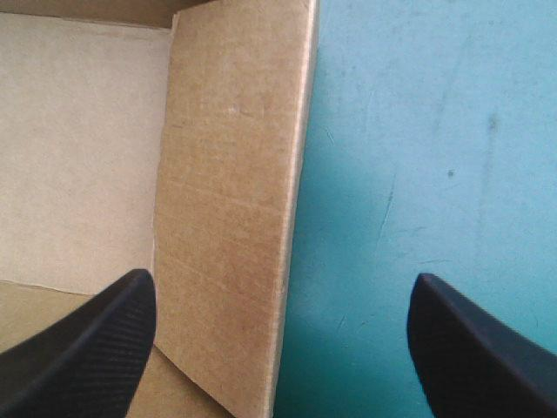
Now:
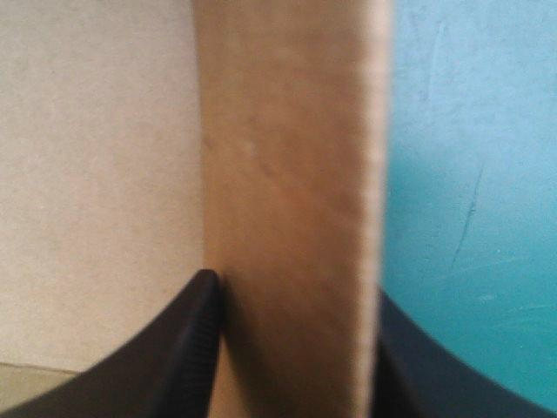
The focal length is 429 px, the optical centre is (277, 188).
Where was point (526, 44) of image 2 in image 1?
[417, 104]
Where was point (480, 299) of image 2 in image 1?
[398, 254]
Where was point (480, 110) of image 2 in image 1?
[394, 138]
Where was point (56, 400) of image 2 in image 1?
on the gripper
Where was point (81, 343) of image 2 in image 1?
hidden
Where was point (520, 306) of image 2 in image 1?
[422, 261]
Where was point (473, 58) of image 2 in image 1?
[389, 109]
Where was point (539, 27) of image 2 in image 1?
[424, 95]
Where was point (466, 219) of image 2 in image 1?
[388, 202]
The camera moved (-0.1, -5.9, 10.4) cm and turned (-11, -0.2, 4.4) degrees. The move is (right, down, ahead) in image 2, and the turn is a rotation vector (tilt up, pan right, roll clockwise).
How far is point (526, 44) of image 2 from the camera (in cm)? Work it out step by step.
In image 1: (417, 104)
Lens distortion: small
Corrected for the turn = (417, 104) rotated by (11, 0.2, -4.4) degrees = (417, 2)
Parallax in x = 417 − 526 = -109 px
Pixels from centre = 417 − 277 = 140 px
Depth = (focal length × move right − pixels from centre × move ahead) ÷ parallax = (429 × (-0.1) − 140 × 10.4) ÷ (-109) = (-42.9 − 1456) ÷ (-109) = -1498.9 ÷ (-109) = 13.8 cm
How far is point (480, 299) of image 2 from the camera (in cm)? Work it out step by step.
In image 1: (398, 254)
Lens distortion: small
Corrected for the turn = (398, 254) rotated by (11, 0.2, -4.4) degrees = (400, 162)
Parallax in y = 162 − 299 = -137 px
Pixels from centre = 162 − 188 = -26 px
Depth = (focal length × move down − pixels from centre × move ahead) ÷ parallax = (429 × (-5.9) − (-26) × 10.4) ÷ (-137) = (-2531.1 − (-270.4)) ÷ (-137) = -2260.7 ÷ (-137) = 16.5 cm
